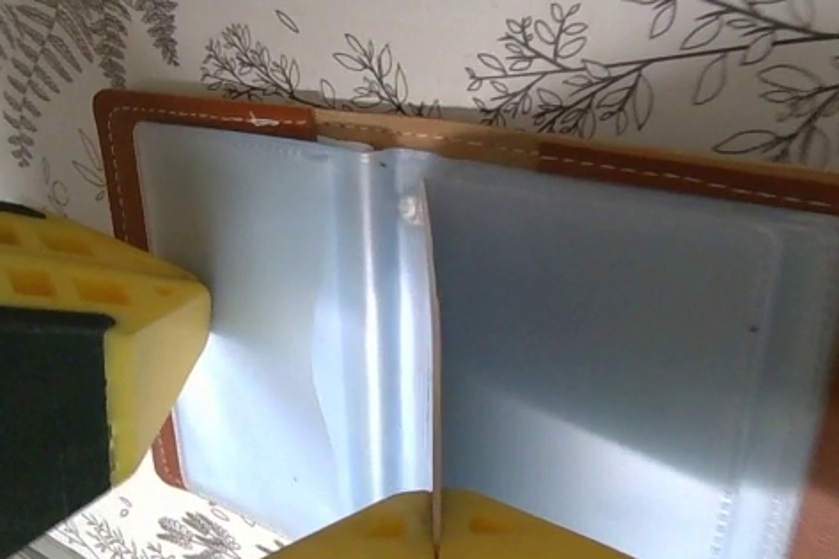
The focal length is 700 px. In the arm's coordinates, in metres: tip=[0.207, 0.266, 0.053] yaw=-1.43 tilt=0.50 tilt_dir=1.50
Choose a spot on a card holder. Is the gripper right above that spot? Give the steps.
Card holder: at (682, 357)
Where the gripper would land: (527, 399)
Offset right in the picture ≈ 0.025 m
Offset up in the picture ≈ 0.014 m
Picture right, in the arm's axes = (cos(yaw), sin(yaw)) = (cos(-1.43), sin(-1.43)) = (0.140, -0.990)
Picture up, in the arm's axes = (-sin(yaw), cos(yaw)) = (0.990, 0.140)
Move = offset right × picture right + offset up × picture up = 0.025 × (0.140, -0.990) + 0.014 × (0.990, 0.140) = (0.017, -0.023) m
Target = tip + move = (0.207, 0.266) + (0.017, -0.023) = (0.224, 0.243) m
Distance to move = √(0.017² + (-0.023)²) = 0.029 m
Lined up (within 0.02 m)? 0.029 ≥ 0.02, so no
